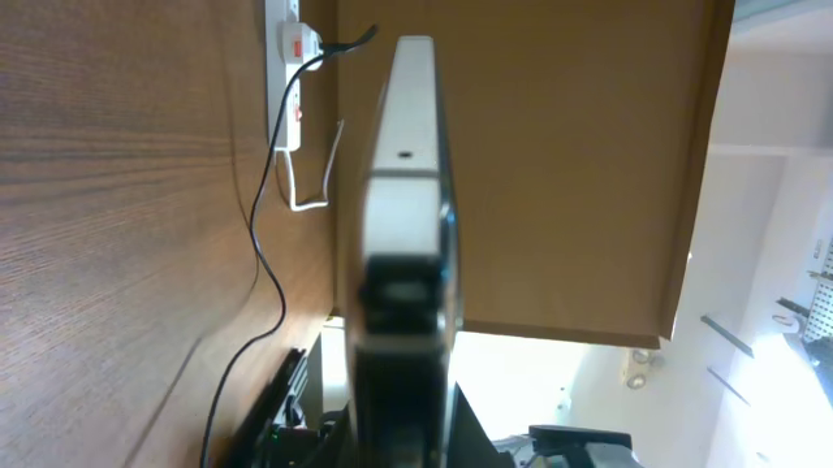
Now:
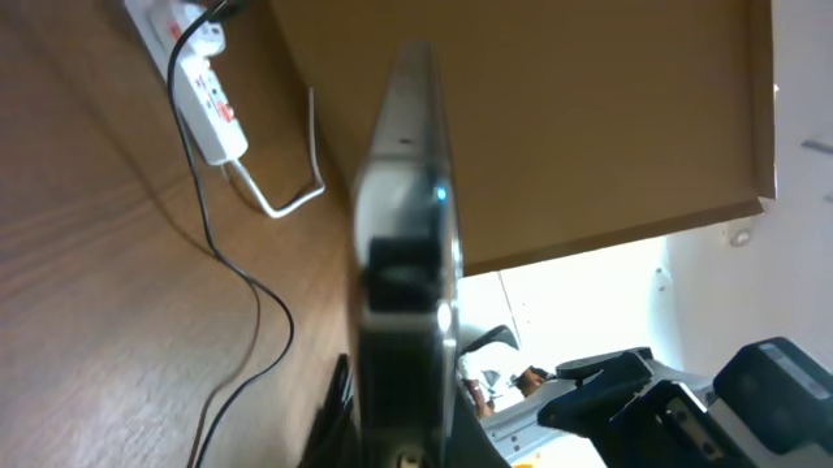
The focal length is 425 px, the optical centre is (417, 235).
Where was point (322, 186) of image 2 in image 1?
[326, 201]
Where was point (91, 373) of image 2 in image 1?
[166, 264]
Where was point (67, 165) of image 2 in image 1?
[203, 109]
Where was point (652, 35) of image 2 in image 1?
[617, 184]
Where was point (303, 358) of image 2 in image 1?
[271, 334]
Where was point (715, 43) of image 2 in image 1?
[657, 207]
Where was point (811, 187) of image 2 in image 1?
[700, 356]
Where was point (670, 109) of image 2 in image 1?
[614, 244]
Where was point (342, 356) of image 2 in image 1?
[294, 351]
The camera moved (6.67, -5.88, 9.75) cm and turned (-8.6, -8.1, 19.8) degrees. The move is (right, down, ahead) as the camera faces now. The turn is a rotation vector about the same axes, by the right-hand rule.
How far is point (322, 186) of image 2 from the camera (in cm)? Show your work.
In image 1: (326, 201)
Lens distortion: small
With the camera's turn undone = (326, 201) rotated by (8.6, 8.1, -19.8) degrees = (368, 161)
Shift in x = 368 - 322 = 46 px
Pixels from centre = 368 - 417 = -49 px
Depth = (focal length * move right - pixels from centre * move ahead) / shift = (425 * 6.67 - (-49) * 9.75) / 46 = (2834.75 - (-477.75)) / 46 = 3312.5 / 46 = 72.0 cm
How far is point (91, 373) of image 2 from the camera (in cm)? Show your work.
In image 1: (166, 264)
Lens distortion: small
With the camera's turn undone = (166, 264) rotated by (8.6, 8.1, -19.8) degrees = (255, 269)
Shift in x = 255 - 91 = 164 px
Pixels from centre = 255 - 417 = -162 px
Depth = (focal length * move right - pixels from centre * move ahead) / shift = (425 * 6.67 - (-162) * 9.75) / 164 = (2834.75 - (-1579.5)) / 164 = 4414.25 / 164 = 26.9 cm
